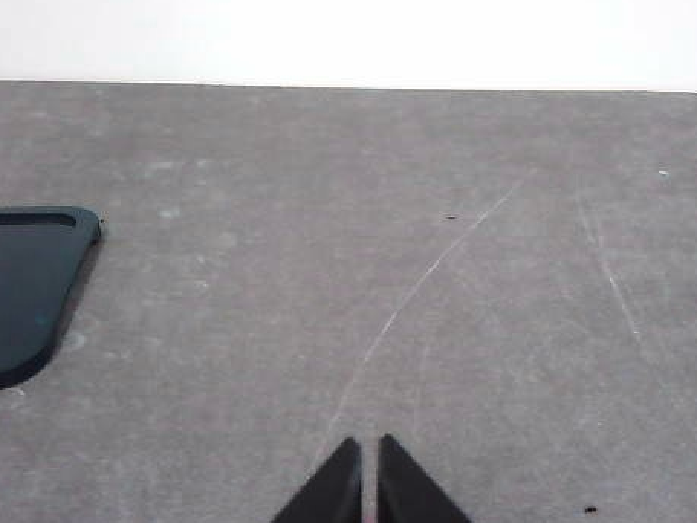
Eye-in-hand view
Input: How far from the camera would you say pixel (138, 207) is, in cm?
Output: Roughly 46.0 cm.
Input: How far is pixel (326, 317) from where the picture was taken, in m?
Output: It's about 0.363 m away.
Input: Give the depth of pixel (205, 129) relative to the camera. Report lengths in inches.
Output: 23.3 in.
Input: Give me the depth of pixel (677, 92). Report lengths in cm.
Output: 75.5 cm.
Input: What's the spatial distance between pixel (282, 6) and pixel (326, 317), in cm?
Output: Somewhere around 41.2 cm.
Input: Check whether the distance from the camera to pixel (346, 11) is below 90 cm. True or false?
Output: true
